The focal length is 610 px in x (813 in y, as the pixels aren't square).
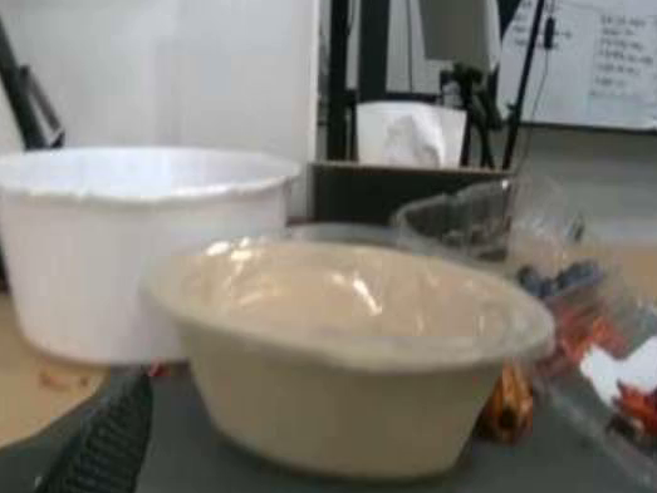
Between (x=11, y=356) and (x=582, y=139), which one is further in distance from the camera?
(x=582, y=139)

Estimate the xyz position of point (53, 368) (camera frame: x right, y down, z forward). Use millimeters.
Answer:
(-182, 61, 408)

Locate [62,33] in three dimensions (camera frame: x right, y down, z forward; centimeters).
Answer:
(-30.7, -18.3, 73.1)

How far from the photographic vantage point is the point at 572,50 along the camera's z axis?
2.555 meters

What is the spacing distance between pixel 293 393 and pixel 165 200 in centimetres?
14.2

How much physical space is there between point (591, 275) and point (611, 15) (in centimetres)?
239.3

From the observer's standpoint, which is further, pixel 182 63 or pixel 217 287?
pixel 182 63

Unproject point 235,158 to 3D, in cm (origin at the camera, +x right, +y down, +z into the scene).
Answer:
(-8.4, -5.8, 56.4)

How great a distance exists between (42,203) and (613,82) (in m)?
2.654

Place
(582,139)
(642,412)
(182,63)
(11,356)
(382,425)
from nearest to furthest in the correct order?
(382,425), (642,412), (11,356), (182,63), (582,139)

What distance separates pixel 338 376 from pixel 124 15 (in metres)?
0.582

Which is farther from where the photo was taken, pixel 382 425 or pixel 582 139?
pixel 582 139

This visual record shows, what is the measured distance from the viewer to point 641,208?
9.686 feet

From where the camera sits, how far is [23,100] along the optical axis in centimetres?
61.1

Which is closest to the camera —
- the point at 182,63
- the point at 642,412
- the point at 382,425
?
the point at 382,425

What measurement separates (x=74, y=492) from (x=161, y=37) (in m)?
0.700

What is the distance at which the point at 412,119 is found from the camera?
72.9 centimetres

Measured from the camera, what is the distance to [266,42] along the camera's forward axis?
2.320 feet

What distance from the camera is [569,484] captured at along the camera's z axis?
1.001 feet

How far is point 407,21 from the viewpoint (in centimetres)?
268.4

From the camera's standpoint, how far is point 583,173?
113.77 inches

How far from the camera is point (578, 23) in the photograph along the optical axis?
253.9 cm

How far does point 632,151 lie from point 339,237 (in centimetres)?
289.6
